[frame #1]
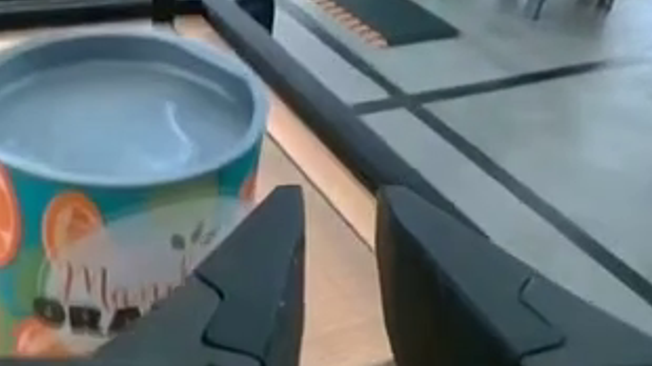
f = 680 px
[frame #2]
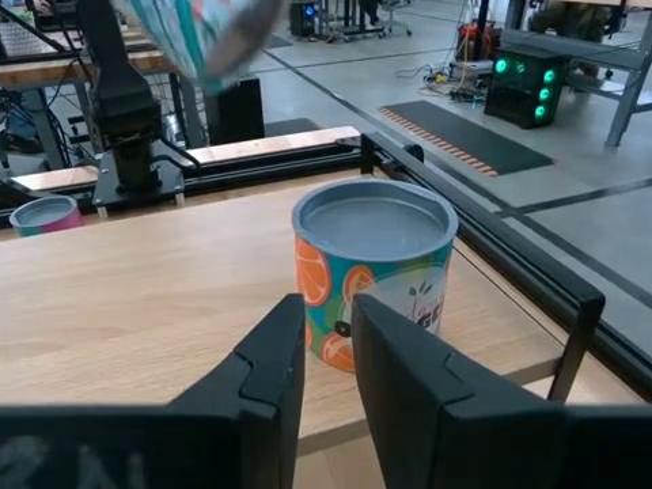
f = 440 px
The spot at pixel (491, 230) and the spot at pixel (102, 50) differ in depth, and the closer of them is the spot at pixel (491, 230).
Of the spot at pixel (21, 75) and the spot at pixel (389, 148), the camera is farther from the spot at pixel (21, 75).
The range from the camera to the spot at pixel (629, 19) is 325.0 centimetres.
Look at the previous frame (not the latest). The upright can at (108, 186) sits 12.0 centimetres from the camera.
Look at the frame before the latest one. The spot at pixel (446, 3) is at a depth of 339.7 centimetres.
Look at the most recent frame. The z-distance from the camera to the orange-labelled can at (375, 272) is 15.5 centimetres.
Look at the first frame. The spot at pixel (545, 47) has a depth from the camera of 315.6 centimetres.
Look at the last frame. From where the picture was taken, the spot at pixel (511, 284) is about 23.3 centimetres away.
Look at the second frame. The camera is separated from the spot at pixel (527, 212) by 240.1 centimetres.
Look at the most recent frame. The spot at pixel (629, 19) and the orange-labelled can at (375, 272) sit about 405.3 centimetres from each other.
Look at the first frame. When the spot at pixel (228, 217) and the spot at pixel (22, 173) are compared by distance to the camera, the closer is the spot at pixel (22, 173).
